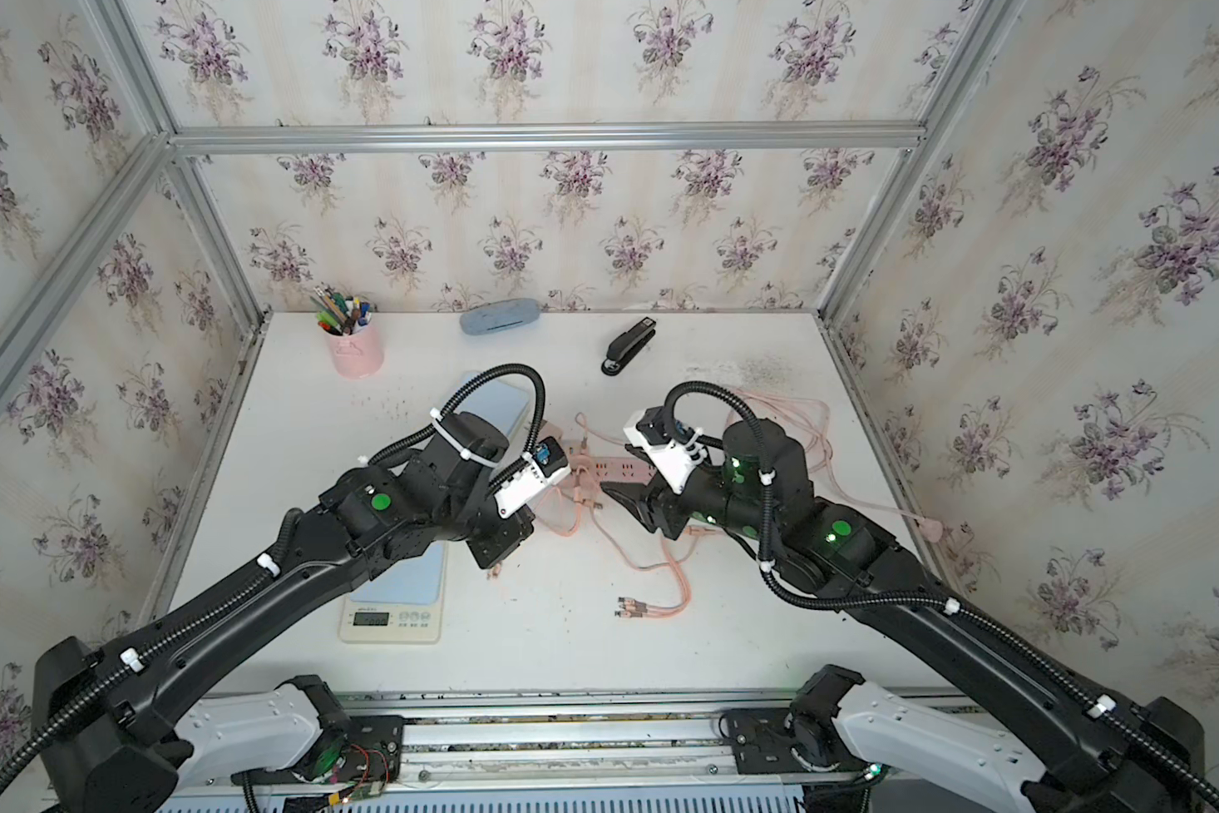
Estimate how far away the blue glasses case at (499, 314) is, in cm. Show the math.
Physical size ~ 16.2 cm
Edges: (459, 323), (539, 306)
Apparent size = sqrt((539 - 459)**2 + (323 - 306)**2) = 82 px
Focal length ~ 610 px
Depth = focal length * physical size / apparent size = 610 * 16.2 / 82 = 120.5 cm
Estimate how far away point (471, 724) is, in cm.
77.3
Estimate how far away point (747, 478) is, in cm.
56.1
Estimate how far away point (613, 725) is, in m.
0.766
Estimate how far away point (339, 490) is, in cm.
50.5
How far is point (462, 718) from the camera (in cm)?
77.3
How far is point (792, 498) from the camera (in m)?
0.551
